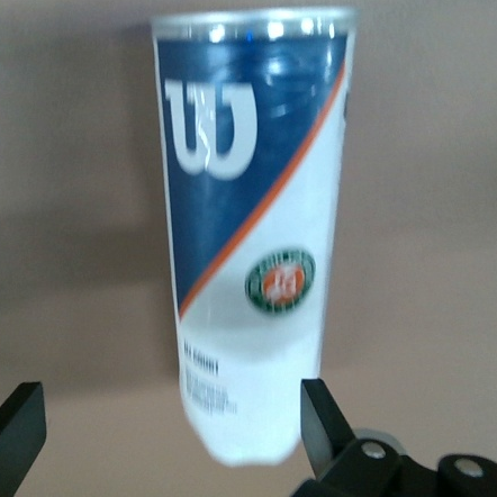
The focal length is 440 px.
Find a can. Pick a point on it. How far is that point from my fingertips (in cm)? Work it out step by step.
Where the fingertips would meet: pixel (172, 387), depth ≈ 16.4 cm
Can: pixel (252, 83), depth ≈ 13.4 cm
Forward = object depth - fingertip depth = 13.4 - 16.4 = -3.0 cm
Right of the fingertips ≈ 2.6 cm
Down from the fingertips ≈ -10.4 cm
Straight-line distance = sqrt(forward^2 + right^2 + down^2) = sqrt((-3.0)^2 + 2.6^2 + (-10.4)^2) = 11.1 cm
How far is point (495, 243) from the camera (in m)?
0.24
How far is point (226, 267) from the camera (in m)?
0.17
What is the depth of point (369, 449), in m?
0.10
